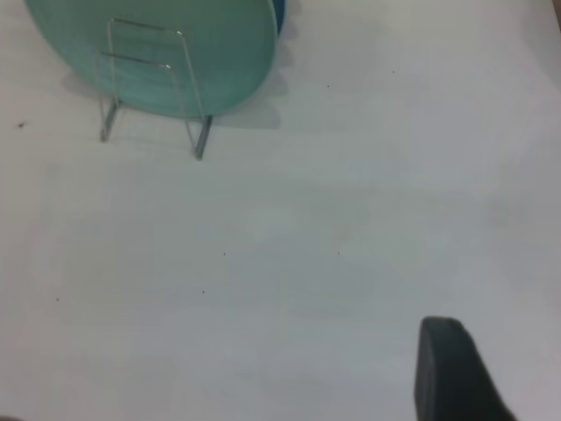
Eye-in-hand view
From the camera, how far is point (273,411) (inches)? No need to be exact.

The camera is 16 inches from point (273,411).

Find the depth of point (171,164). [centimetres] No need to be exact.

Looks like 51 centimetres.

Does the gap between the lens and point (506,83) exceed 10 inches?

Yes.

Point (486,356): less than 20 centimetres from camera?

No.

